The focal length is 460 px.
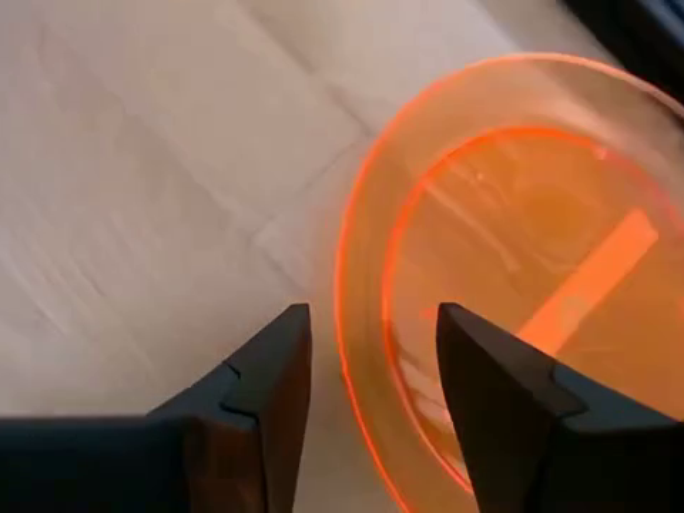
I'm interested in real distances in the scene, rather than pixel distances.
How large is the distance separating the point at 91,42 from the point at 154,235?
5.8 centimetres

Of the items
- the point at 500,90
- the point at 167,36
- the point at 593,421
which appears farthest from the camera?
the point at 500,90

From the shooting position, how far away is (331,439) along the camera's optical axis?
116mm

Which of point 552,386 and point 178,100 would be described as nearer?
point 552,386

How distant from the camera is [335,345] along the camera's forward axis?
0.122 metres

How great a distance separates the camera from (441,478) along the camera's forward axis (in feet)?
0.403

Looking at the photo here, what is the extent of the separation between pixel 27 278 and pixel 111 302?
0.019m

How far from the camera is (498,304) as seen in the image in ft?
0.460

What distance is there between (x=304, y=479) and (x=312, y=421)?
0.54 inches

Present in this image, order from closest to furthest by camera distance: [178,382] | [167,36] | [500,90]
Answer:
[178,382], [167,36], [500,90]

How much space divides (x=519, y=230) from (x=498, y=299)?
2.5cm

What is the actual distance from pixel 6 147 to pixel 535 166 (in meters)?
0.154

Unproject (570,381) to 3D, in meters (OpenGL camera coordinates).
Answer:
(0.034, -0.018, -0.069)

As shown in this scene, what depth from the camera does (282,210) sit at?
5.01 inches

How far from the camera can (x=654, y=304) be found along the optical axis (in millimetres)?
157

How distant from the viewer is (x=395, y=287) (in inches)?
5.20

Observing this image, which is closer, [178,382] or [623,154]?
[178,382]

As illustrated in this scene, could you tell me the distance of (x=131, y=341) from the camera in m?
0.108

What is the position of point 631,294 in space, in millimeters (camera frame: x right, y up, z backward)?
(96, -12, -155)

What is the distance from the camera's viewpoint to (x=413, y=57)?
154 millimetres

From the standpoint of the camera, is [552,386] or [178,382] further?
[178,382]

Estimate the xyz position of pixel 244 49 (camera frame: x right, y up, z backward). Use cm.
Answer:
(-2.9, 6.2, -13.6)

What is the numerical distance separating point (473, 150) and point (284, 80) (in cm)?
6.4
